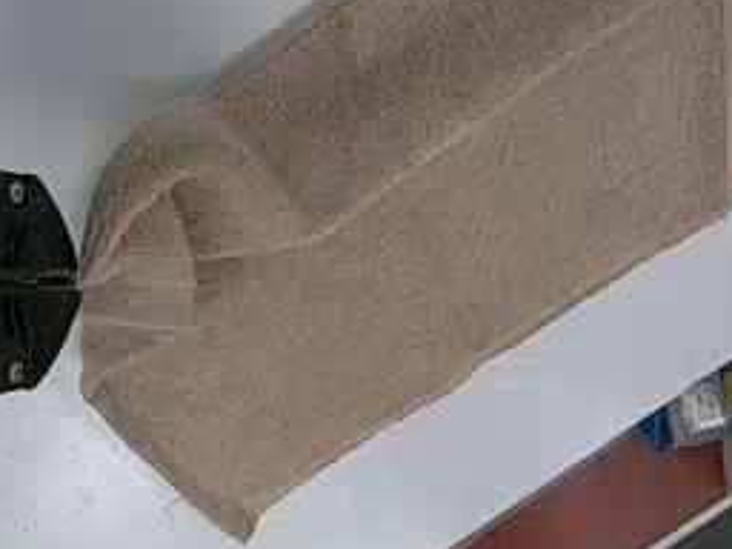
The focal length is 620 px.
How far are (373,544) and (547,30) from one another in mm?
364

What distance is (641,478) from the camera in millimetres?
2389

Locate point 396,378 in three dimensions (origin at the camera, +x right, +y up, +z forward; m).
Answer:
(0.017, -0.063, 0.382)

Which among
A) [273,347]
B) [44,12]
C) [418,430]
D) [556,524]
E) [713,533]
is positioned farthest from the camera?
[713,533]

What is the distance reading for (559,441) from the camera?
496mm

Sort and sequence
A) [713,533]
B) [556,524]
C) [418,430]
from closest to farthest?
[418,430]
[556,524]
[713,533]

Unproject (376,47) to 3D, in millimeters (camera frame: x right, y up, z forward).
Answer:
(4, 103, 284)

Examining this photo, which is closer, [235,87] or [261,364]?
[235,87]

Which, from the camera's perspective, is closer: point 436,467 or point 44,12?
point 44,12

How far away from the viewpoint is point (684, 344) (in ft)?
1.646

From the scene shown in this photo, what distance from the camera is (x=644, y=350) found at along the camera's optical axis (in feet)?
1.593

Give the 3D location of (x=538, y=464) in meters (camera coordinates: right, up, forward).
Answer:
(0.132, -0.148, 0.501)

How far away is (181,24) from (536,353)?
30.9 centimetres

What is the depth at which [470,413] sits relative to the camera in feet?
1.434

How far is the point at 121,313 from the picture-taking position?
0.890ft

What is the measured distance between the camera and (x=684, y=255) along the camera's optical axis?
0.452m

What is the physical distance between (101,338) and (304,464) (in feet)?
0.534

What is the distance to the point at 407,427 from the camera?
16.40 inches

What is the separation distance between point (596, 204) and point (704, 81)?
88 mm

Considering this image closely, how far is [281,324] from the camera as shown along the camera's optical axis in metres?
0.338

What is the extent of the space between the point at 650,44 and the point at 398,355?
8.53 inches

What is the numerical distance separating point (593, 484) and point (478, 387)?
81.29 inches
